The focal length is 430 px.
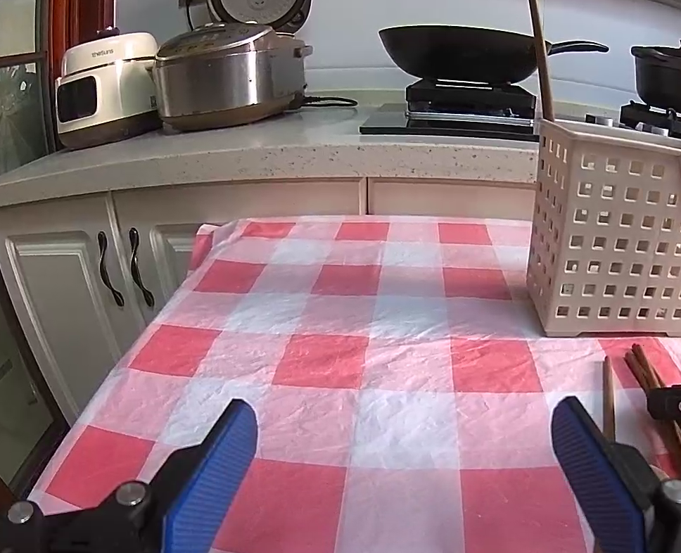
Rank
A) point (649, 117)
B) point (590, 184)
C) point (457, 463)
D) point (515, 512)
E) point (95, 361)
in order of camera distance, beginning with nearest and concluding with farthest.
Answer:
point (515, 512) → point (457, 463) → point (590, 184) → point (649, 117) → point (95, 361)

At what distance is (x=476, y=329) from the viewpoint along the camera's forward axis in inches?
12.03

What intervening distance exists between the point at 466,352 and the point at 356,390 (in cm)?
8.2

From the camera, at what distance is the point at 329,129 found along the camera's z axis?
1.974 ft

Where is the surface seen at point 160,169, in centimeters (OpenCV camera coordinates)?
(-24.1, -14.1, 53.1)

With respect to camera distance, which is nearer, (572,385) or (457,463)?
(457,463)

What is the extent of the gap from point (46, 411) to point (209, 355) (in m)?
1.17

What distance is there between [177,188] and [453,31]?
17.96 inches

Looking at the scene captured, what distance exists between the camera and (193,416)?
0.797 feet

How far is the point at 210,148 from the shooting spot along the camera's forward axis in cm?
54.0

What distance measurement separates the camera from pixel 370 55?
3.162 feet

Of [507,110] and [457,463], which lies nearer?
[457,463]

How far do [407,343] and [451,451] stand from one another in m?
0.10

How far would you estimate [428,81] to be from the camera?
679 millimetres

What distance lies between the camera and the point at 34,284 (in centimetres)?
69.7

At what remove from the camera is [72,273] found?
0.66 metres

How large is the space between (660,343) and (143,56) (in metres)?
0.98

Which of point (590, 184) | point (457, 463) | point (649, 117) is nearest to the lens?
point (457, 463)

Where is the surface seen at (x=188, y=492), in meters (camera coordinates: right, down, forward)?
(-0.032, 0.043, 0.077)

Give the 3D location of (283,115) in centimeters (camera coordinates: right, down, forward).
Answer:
(-12.0, -32.1, 83.0)

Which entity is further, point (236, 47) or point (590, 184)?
point (236, 47)

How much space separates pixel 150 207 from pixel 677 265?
62.0 centimetres

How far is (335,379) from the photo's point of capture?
10.54 inches
